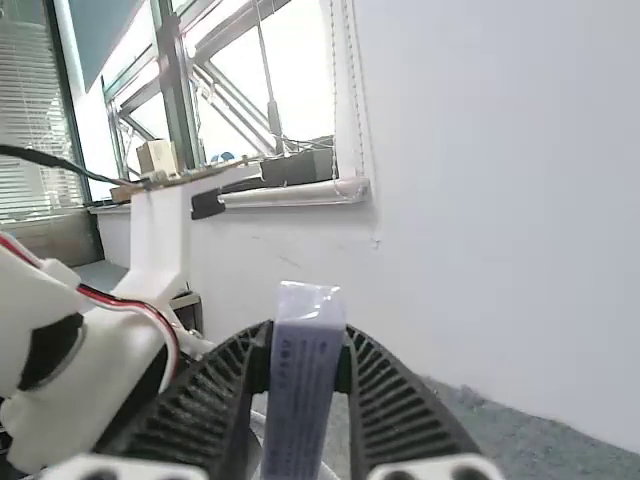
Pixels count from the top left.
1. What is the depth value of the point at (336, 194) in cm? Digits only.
67.4
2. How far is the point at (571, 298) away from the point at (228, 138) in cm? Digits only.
89.8
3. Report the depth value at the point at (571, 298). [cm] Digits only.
46.8
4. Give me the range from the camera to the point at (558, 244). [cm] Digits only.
46.1
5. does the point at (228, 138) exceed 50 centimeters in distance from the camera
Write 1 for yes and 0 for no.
1
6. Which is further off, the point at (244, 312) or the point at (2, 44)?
point at (2, 44)
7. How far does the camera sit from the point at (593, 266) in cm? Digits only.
44.6
